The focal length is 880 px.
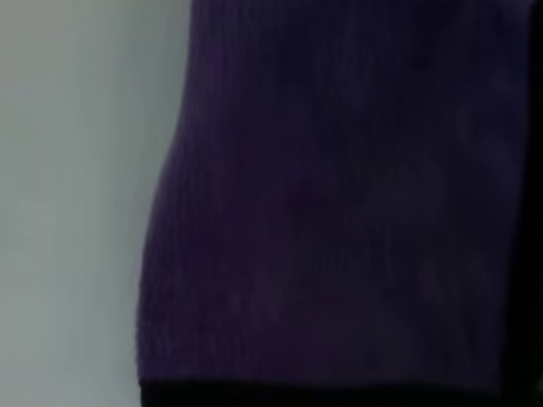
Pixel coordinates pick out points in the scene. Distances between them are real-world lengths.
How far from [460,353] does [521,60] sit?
76 millimetres

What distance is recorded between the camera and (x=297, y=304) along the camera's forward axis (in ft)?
0.747

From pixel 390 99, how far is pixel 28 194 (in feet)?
0.313

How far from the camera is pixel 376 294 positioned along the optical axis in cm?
23.1

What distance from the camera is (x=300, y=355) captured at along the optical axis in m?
0.227

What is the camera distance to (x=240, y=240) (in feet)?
0.735

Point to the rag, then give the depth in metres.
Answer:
(348, 176), 0.227 metres

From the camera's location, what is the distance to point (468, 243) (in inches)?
9.17

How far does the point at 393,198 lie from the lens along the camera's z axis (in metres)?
0.229

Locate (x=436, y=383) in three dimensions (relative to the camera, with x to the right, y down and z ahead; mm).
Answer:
(43, 48, 236)

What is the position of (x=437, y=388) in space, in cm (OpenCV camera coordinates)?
(4.4, 4.9, 23.6)

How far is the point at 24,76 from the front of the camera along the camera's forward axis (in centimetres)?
22.4

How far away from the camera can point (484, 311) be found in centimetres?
23.4

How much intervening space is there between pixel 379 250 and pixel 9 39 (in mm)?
108

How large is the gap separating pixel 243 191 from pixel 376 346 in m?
0.054
